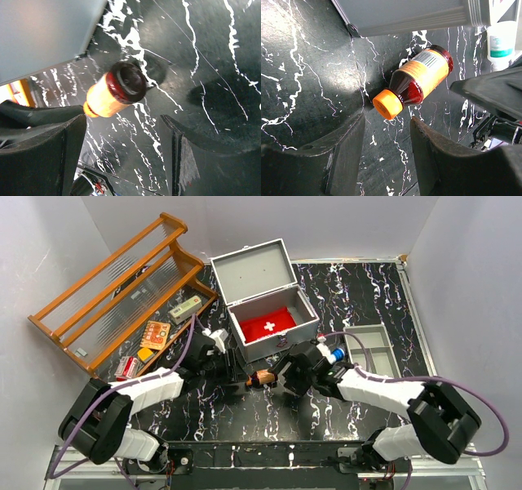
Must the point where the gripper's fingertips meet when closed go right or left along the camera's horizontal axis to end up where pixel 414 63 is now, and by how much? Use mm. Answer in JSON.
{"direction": "right", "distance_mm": 28}

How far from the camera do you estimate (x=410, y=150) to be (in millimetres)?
247

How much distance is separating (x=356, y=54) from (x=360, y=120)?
2.62 inches

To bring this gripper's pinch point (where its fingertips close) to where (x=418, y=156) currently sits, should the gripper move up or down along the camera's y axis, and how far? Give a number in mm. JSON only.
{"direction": "down", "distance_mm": 19}

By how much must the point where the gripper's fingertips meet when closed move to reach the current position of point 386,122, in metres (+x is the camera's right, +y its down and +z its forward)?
(0.000, 0.010, 0.053)

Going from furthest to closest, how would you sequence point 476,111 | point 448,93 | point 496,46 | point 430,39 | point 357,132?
point 476,111
point 496,46
point 448,93
point 430,39
point 357,132

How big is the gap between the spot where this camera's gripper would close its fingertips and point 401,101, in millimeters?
23

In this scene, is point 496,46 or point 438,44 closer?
point 438,44

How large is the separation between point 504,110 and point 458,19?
11.5 cm

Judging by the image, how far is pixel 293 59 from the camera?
12.4 centimetres

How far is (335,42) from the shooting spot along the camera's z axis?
0.141 metres

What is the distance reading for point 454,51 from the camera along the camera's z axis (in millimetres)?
259

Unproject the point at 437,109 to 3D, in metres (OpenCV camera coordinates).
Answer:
(0.083, 0.018, 0.268)

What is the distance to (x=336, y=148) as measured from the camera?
7.5 centimetres

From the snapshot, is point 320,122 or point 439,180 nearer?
point 439,180

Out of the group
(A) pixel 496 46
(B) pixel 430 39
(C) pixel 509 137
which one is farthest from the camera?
(C) pixel 509 137

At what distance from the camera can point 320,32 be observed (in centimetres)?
13.1

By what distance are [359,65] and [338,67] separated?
21 millimetres

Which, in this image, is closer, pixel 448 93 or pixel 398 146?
pixel 398 146

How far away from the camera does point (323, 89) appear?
144mm

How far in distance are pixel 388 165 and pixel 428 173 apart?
156mm

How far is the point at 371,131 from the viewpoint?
0.189m

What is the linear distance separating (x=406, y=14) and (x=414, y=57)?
0.093m

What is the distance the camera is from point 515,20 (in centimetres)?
30.8

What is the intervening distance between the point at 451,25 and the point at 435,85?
0.355 feet

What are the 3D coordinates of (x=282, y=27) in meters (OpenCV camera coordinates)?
(-0.077, -0.052, 0.115)

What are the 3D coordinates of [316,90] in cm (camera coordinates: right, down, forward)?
(-6.3, -0.8, 14.0)
